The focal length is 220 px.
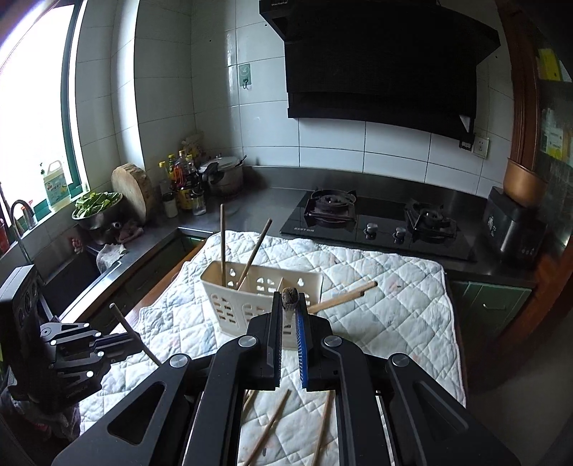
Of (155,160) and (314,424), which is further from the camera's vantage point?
(155,160)

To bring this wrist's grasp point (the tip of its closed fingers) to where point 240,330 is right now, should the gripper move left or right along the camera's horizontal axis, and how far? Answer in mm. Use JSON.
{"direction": "left", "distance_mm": 87}

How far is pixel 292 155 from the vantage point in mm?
1095

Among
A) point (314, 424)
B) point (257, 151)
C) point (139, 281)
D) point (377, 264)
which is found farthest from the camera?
point (257, 151)

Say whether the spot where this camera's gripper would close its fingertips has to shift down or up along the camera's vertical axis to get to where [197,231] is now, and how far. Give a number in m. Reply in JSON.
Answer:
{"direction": "up", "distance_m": 0.086}

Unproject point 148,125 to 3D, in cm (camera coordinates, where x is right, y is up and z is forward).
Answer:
(-68.7, 59.4, 83.1)

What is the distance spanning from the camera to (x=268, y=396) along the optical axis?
0.301 m

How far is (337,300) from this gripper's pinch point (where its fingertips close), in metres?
0.161

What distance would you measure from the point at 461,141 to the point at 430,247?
1.861 feet

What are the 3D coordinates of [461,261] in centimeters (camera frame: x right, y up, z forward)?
(61.7, -6.0, 59.2)

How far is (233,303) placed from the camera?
1.110ft

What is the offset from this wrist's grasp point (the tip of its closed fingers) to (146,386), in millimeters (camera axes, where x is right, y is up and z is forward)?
(-43, -6, -83)

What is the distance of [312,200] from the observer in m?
0.893

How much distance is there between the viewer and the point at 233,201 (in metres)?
1.049

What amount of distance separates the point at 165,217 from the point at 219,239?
17.32 inches

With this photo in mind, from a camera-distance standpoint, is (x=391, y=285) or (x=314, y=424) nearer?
(x=314, y=424)

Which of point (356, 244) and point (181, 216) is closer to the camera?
point (356, 244)

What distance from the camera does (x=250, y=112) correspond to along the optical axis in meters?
1.024

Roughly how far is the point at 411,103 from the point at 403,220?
531mm

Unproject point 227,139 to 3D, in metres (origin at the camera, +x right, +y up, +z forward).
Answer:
(-0.341, 0.608, 1.152)

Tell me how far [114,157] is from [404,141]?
153.5 cm

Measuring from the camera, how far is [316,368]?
6.5 centimetres

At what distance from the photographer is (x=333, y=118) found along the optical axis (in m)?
0.864

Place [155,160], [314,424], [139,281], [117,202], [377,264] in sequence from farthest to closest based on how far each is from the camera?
[155,160]
[117,202]
[139,281]
[377,264]
[314,424]

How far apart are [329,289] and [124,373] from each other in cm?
50.9

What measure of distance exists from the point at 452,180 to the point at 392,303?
860 millimetres

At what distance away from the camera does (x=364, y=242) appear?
72.0 cm
